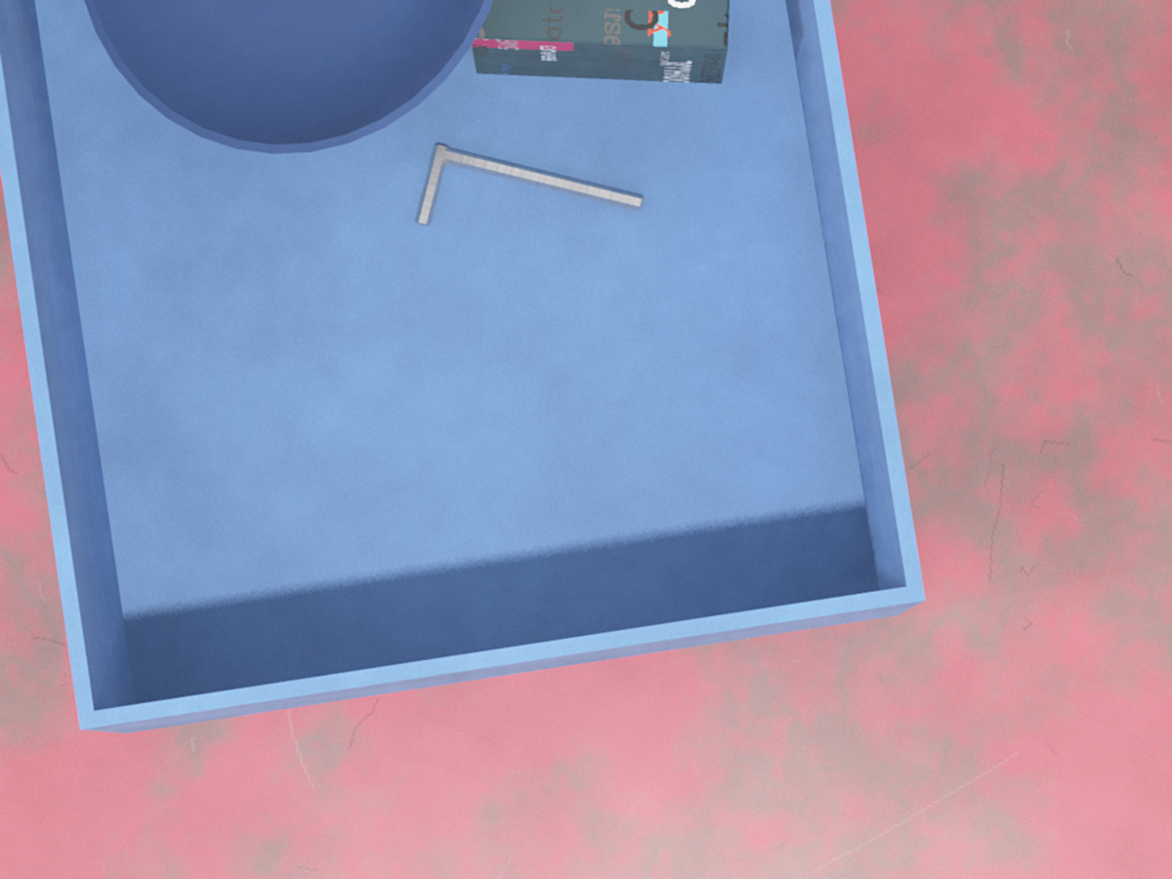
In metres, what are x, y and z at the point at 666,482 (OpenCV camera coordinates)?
(0.027, 0.014, 1.370)

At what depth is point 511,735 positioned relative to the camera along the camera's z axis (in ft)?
4.48

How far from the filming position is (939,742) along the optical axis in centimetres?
136.5

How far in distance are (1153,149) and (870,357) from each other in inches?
7.03

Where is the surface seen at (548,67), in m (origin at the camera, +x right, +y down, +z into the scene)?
(-0.012, -0.123, 1.363)

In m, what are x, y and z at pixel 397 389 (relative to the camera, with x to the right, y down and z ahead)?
(-0.063, -0.017, 1.373)

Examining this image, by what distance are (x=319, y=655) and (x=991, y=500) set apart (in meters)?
0.23

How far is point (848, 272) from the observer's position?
1.29 meters

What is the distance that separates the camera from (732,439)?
1.37m

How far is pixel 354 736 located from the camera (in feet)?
4.48

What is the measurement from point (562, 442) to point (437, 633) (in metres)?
0.08

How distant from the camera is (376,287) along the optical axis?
137.6 cm

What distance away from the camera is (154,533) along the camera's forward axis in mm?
1369

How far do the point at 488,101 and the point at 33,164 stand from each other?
0.16 meters

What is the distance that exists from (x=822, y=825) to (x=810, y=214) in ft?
0.67

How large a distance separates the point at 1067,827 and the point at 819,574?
11.7cm

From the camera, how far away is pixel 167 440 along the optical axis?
4.501 ft

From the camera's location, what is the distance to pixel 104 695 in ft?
4.20
